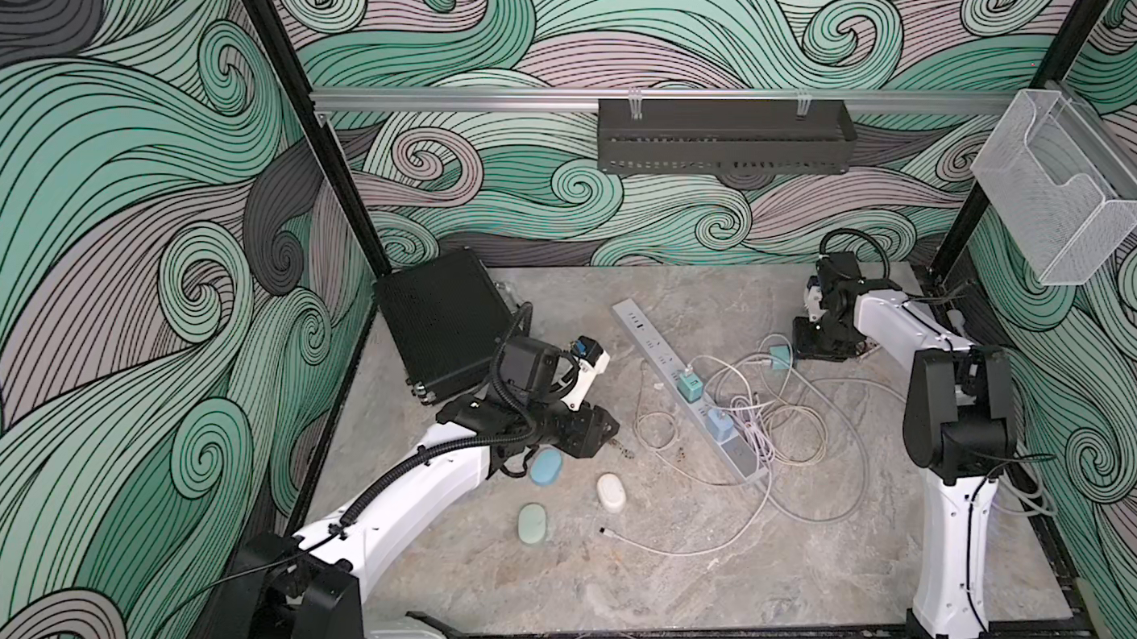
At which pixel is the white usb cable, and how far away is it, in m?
(711, 482), 0.933 m
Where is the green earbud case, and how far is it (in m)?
(533, 519), 0.875 m
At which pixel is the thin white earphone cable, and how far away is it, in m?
(635, 416), 1.007 m
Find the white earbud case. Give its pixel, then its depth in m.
(612, 491), 0.902 m
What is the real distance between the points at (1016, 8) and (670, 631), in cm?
103.6
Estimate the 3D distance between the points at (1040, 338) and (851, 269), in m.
0.39
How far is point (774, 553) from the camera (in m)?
0.86
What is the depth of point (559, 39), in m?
0.92
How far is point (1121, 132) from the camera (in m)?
0.82
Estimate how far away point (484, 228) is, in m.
1.21
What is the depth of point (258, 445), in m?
0.87
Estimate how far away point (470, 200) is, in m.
1.15
